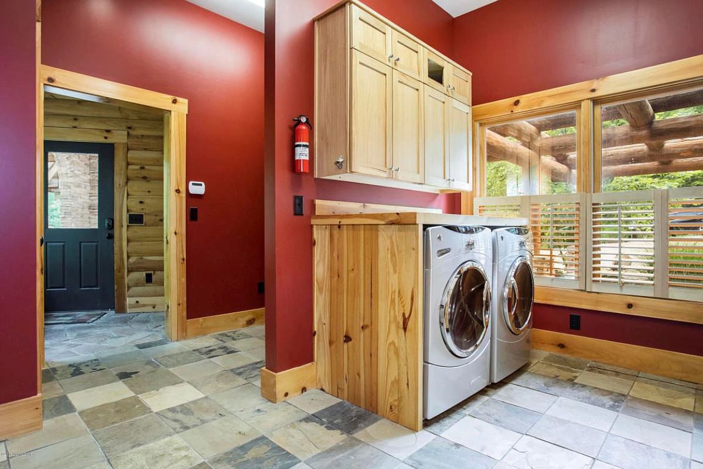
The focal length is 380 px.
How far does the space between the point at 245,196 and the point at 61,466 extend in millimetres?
2525

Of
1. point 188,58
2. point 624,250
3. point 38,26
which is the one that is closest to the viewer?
point 38,26

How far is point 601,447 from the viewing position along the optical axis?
5.35 ft

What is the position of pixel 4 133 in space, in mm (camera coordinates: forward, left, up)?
(1720, 1572, 458)

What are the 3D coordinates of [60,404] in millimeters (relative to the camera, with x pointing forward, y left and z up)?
(2008, 1538, -900)

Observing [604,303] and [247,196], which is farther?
[247,196]

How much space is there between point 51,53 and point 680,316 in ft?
14.7

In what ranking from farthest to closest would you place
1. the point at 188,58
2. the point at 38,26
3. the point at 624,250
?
the point at 188,58
the point at 624,250
the point at 38,26

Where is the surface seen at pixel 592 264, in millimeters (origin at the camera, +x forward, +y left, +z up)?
(2770, -1758, -216)

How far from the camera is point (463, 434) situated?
68.3 inches

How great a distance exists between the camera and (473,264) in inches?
79.7

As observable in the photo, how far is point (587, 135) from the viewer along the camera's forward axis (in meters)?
2.81

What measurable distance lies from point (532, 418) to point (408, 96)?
1999 millimetres

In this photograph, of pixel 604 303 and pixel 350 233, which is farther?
pixel 604 303

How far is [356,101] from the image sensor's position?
2119 millimetres

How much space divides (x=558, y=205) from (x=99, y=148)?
4.75 meters

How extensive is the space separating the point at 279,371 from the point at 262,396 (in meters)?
0.19

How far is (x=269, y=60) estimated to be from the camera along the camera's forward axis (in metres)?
2.13

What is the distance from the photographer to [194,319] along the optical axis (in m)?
3.29

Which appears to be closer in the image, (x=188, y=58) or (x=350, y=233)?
(x=350, y=233)

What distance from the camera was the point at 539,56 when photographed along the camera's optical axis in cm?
304

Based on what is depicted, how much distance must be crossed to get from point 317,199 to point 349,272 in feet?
1.62

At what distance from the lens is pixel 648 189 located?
2.56 m
